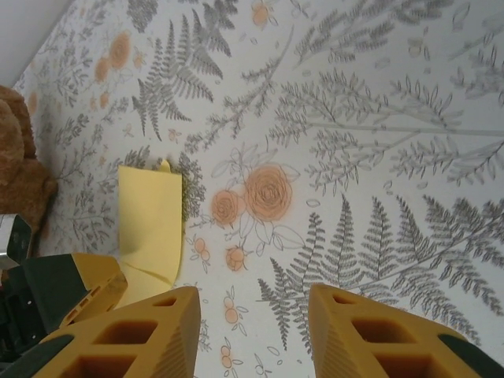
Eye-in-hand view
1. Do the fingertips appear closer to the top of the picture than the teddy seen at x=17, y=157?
No.
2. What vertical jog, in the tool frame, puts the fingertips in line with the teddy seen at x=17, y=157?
Down by 6.4 cm.
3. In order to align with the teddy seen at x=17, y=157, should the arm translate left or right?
Left.
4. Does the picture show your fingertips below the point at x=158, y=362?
No.
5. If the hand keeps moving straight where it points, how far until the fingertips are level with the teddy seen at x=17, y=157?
29.4 cm.
